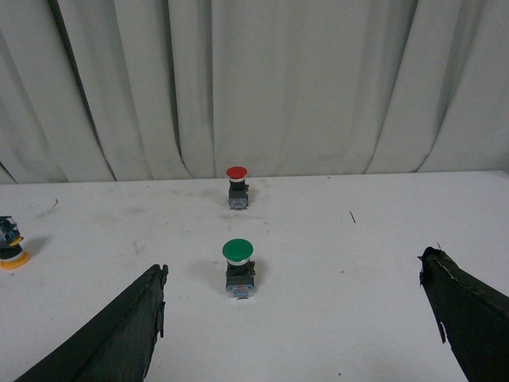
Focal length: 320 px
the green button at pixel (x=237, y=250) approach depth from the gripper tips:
9.2 in
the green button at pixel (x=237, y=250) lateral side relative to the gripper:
left
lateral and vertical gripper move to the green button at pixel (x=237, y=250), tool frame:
left by 1.2 in, then down by 7.4 in
